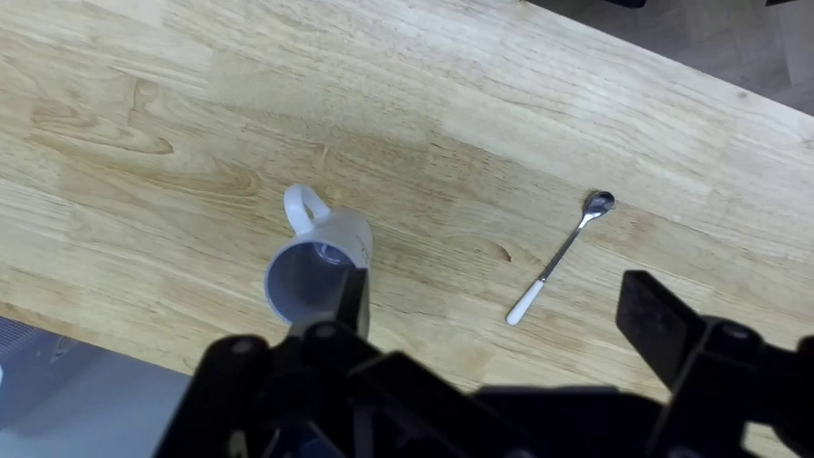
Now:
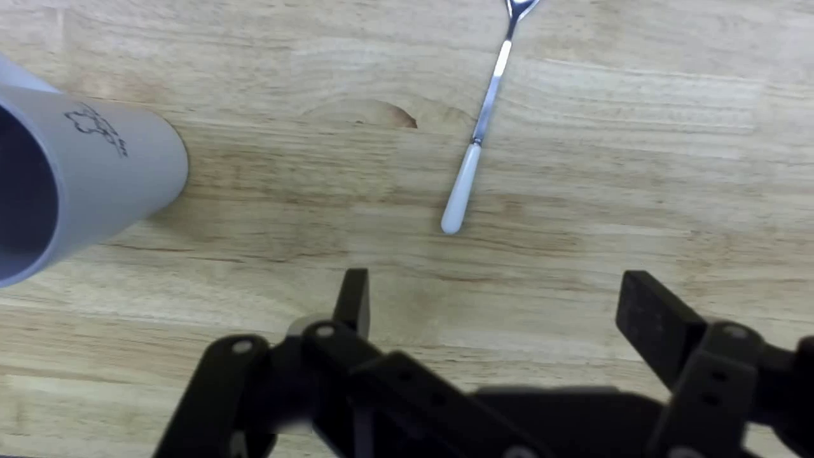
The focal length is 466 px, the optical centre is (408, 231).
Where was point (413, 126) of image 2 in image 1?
[508, 260]
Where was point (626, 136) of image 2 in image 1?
hidden
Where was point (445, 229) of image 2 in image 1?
[509, 320]
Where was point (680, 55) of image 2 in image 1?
[671, 263]
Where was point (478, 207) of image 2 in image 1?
[530, 312]
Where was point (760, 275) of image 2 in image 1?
hidden
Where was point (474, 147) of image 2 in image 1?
[540, 282]
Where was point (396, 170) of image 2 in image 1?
[490, 280]
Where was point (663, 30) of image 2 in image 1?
[666, 247]
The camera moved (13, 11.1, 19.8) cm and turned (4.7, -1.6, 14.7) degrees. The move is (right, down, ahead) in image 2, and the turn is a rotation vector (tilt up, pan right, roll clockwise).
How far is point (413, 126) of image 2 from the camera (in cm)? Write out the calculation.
Match in image 1: (508, 260)
Lens distortion: small
With the camera's turn undone = (508, 260) rotated by (-4.7, 1.6, -14.7) degrees = (531, 270)
Disparity in y = 270 - 126 = 144 px
Pixels from centre = 270 - 231 = 39 px
Depth = (focal length · move down - pixels from centre · move ahead) / disparity = (466 · 11.1 - 39 · 19.8) / 144 = (5172.6 - 772.2) / 144 = 4400.4 / 144 = 30.6 cm
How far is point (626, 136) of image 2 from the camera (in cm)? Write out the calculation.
Match in image 1: hidden, so can't triangulate
Estimated depth ≈ 30.6 cm
